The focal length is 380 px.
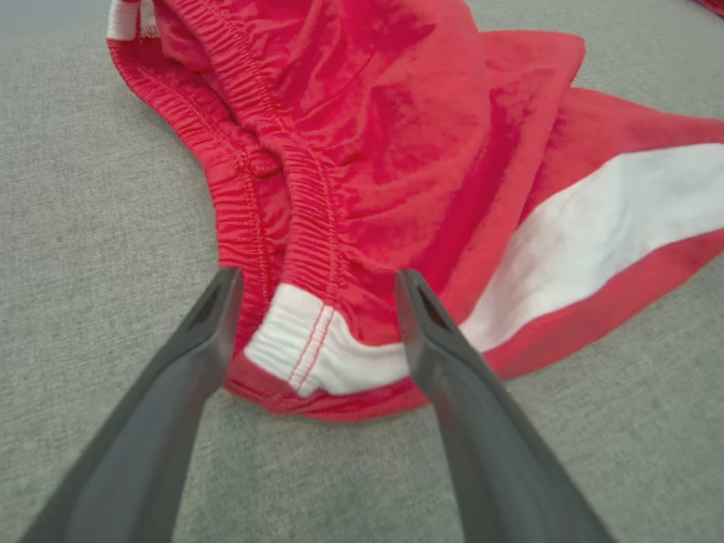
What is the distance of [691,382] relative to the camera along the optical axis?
14.9 cm

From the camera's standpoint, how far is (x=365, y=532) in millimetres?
106

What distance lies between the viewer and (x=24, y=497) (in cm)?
9.1

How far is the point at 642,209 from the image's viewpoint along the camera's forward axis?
0.150 meters

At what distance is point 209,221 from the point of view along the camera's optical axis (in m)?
0.145

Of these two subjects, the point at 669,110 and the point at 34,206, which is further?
the point at 669,110

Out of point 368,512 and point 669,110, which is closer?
point 368,512

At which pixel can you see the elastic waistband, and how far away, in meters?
(313, 223), 0.119 meters

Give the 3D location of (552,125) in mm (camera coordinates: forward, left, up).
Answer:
(157, -74, 58)

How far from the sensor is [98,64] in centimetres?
19.1

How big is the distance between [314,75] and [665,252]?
15.4 centimetres

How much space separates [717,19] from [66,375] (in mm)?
551

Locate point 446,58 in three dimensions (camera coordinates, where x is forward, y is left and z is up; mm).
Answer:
(144, -32, 80)

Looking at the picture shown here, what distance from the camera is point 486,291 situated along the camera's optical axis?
0.131 meters

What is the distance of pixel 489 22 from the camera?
0.272 meters

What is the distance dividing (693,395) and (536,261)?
0.263 feet

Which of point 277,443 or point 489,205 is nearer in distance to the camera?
point 277,443

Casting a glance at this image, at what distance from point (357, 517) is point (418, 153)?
0.117 metres
